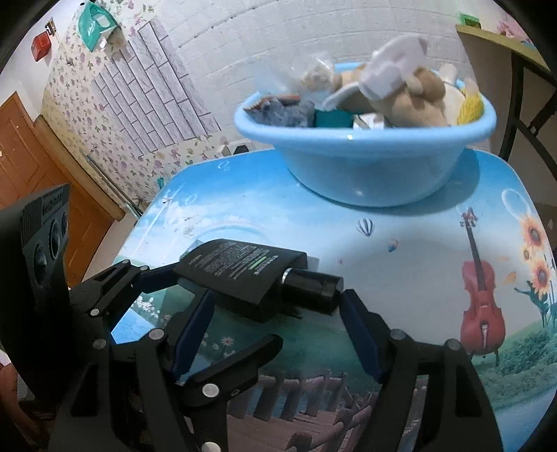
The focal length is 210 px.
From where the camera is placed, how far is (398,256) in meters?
0.145

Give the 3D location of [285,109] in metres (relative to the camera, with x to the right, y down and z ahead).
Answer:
(0.007, -0.091, 0.135)

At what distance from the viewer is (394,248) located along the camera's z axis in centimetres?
15.0

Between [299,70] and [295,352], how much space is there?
21.2 cm

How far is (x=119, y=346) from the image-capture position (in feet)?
0.209

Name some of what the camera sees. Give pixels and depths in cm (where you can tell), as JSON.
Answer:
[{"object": "bottle", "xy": [244, 275], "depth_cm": 12.9}, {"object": "brown door", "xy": [31, 188]}, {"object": "red violin", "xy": [482, 309]}]

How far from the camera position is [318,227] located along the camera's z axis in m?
0.189

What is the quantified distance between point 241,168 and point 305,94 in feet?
0.570

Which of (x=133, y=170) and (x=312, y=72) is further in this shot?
(x=133, y=170)

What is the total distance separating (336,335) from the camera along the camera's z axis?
127 mm

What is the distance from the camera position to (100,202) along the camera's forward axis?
1.541 meters

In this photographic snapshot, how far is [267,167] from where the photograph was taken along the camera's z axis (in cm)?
28.0

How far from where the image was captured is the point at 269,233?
20.4 cm

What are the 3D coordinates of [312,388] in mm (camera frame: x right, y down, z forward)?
(23, 98, 109)

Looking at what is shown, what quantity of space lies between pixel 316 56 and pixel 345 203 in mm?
137

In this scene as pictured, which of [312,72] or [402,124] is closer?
[402,124]

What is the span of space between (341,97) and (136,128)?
1.153 metres
